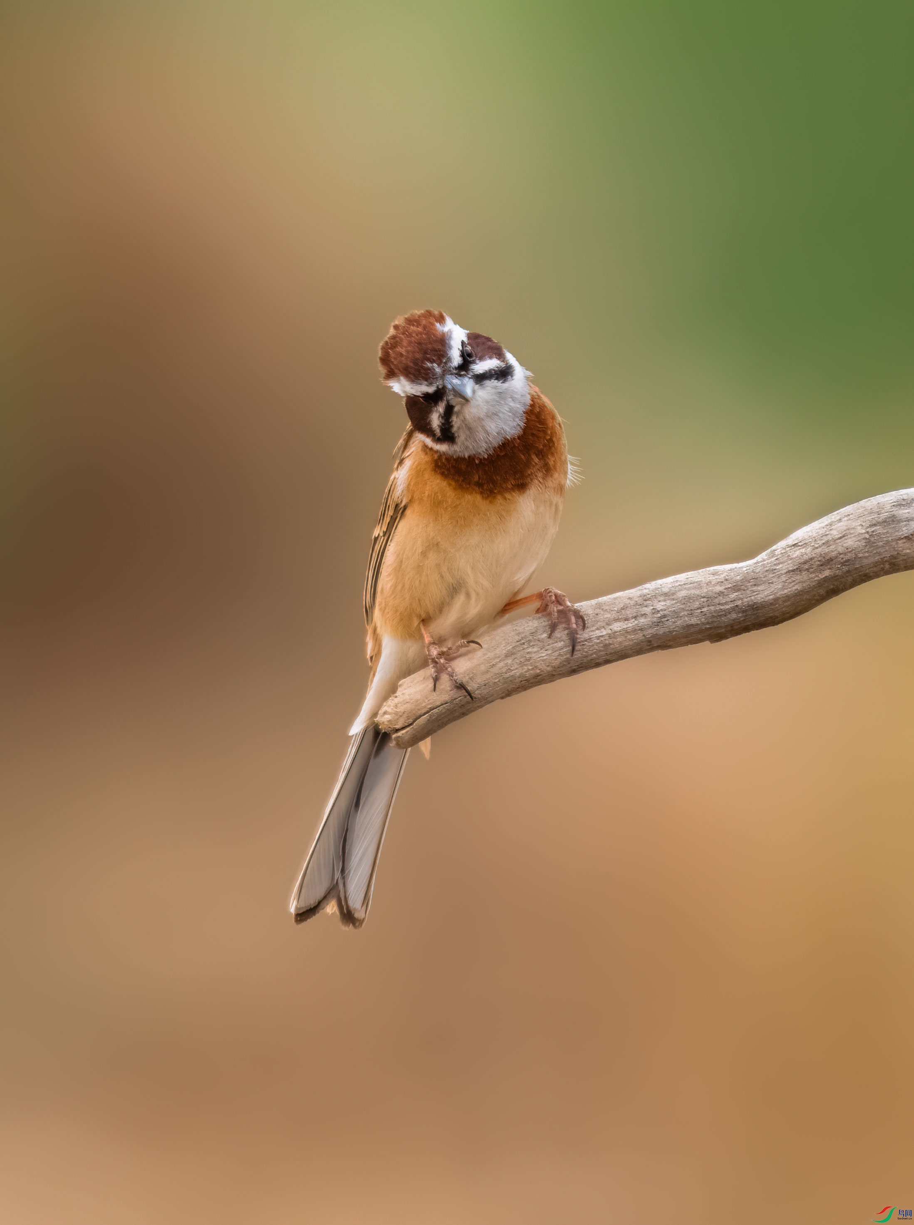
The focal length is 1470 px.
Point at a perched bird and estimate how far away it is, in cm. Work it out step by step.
Location: (439, 565)
Edge pixels: (341, 918), (498, 344)
Apparent size = sqrt((498 - 341)**2 + (918 - 344)**2) = 595 px
Actual size ~ 15.0 cm
Depth = focal length * actual size / apparent size = 1470 * 15.0 / 595 = 37.1 cm
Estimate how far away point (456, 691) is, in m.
0.361
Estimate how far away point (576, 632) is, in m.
0.350
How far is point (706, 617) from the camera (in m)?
0.338
